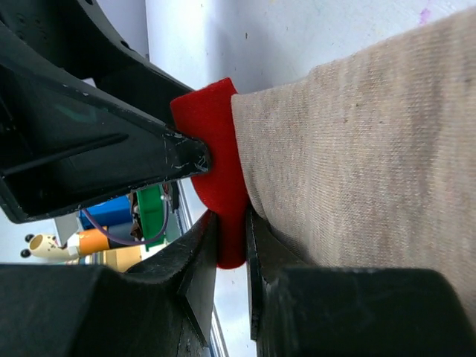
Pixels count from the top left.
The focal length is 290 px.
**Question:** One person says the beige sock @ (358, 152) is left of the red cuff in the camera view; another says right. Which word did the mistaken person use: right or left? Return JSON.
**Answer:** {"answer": "left"}

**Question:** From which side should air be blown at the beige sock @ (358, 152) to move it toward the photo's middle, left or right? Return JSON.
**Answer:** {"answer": "right"}

